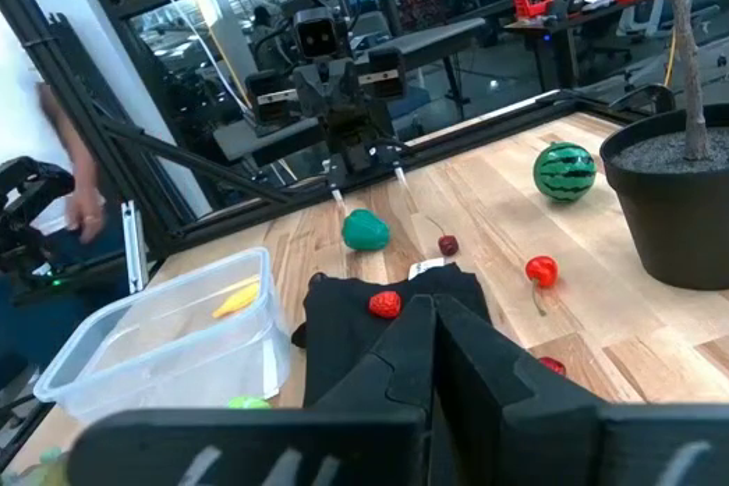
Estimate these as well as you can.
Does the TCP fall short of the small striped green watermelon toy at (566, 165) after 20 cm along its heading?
yes

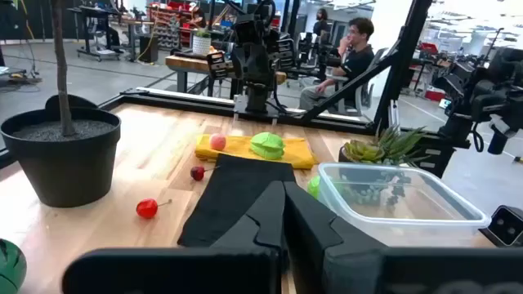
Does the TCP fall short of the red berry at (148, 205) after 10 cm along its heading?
yes

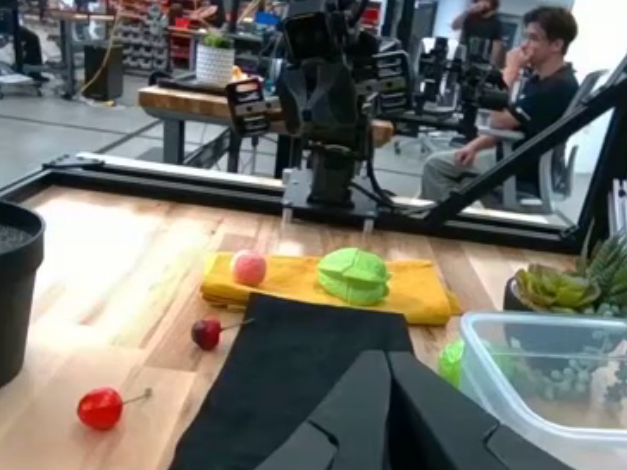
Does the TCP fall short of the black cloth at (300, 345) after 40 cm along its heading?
no

